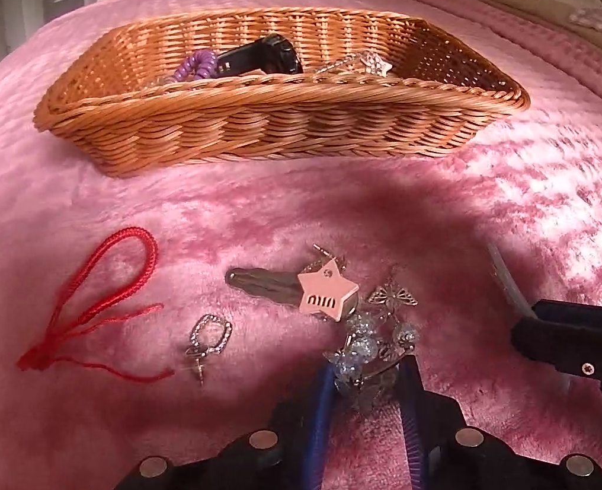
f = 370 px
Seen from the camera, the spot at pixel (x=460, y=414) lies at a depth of 8.1 cm.
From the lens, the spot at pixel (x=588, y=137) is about 30.2 cm away.
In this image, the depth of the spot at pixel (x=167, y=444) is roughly 10.2 cm.
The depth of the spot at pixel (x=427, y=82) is 16.5 cm.
